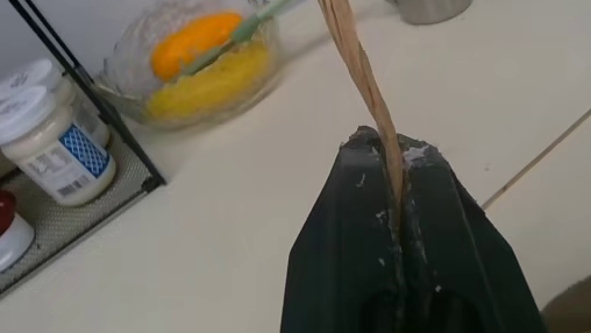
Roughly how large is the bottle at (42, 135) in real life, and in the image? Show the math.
Actual size ≈ 10.6 cm
Edges: (5, 101), (101, 191)
Size in pixels = √((101 − 5)² + (191 − 101)²) = 132 px
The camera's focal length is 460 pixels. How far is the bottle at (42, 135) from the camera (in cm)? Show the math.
Distance = focal length × actual size ÷ size in pixels = 460 × 10.6 ÷ 132 = 36.9 cm
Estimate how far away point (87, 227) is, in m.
0.371
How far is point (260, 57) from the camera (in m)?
0.442
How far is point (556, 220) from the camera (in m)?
0.244
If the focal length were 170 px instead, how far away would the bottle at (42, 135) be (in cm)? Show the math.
Distance = focal length × actual size ÷ size in pixels = 170 × 10.6 ÷ 132 = 13.7 cm
